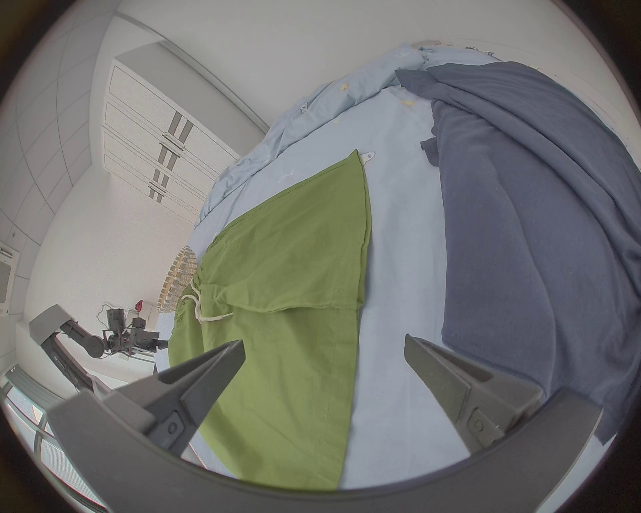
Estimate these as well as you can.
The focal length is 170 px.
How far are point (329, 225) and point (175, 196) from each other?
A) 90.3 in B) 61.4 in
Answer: A) 90.3 in
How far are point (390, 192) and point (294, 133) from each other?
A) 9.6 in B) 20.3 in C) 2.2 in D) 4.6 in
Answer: B) 20.3 in
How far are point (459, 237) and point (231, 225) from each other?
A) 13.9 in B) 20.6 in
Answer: B) 20.6 in
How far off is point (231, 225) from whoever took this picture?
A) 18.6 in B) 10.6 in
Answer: A) 18.6 in
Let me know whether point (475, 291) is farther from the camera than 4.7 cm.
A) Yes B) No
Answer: A) Yes
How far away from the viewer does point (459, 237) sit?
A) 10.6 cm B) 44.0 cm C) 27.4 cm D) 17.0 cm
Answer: A) 10.6 cm
